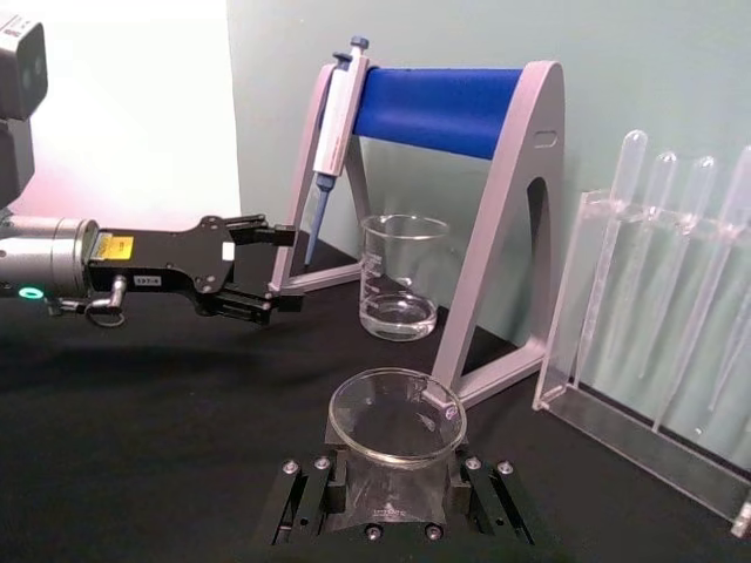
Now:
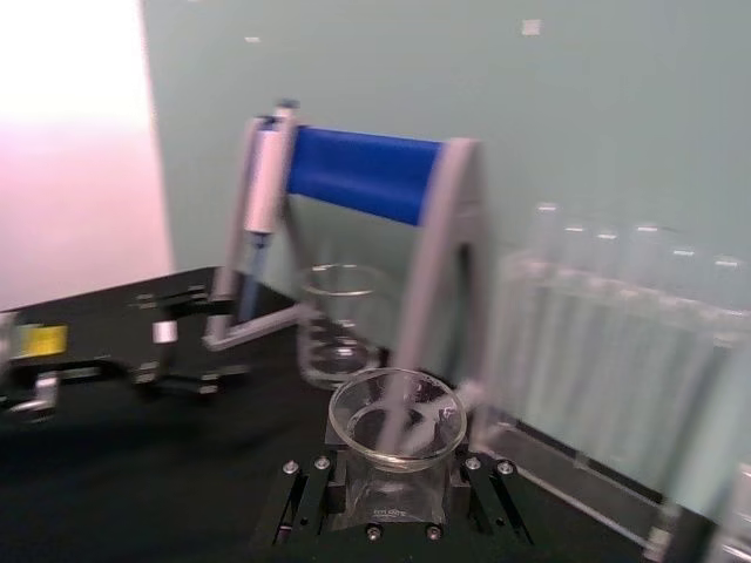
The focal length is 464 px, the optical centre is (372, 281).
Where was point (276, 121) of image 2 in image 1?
[346, 60]
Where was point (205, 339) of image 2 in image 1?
[268, 284]
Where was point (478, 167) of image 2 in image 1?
[559, 93]
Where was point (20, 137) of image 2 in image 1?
[112, 96]
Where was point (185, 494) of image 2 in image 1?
[239, 416]
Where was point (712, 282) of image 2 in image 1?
out of view
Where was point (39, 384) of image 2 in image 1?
[112, 287]
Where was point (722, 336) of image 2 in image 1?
out of view
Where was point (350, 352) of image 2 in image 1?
[408, 306]
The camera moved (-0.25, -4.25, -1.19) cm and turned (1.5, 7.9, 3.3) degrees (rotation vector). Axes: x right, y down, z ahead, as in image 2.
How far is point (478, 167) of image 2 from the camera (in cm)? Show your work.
Match in image 1: (559, 93)
Lens distortion: small
Corrected for the turn = (559, 93) rotated by (-1.5, -7.9, -3.3) degrees = (477, 106)
Shift in y = 106 - 167 = -61 px
Pixels from centre = 106 - 281 = -175 px
Depth = (focal length * move down - pixels from centre * move ahead) / shift = (464 * (-4.25) - (-175) * (-1.19)) / (-61) = (-1972 - 208.25) / (-61) = -2180.25 / (-61) = 35.7 cm
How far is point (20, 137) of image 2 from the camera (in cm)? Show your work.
Match in image 1: (112, 96)
Lens distortion: small
Corrected for the turn = (112, 96) rotated by (-1.5, -7.9, -3.3) degrees = (12, 111)
Shift in y = 111 - 137 = -26 px
Pixels from centre = 111 - 281 = -170 px
Depth = (focal length * move down - pixels from centre * move ahead) / shift = (464 * (-4.25) - (-170) * (-1.19)) / (-26) = (-1972 - 202.3) / (-26) = -2174.3 / (-26) = 83.6 cm
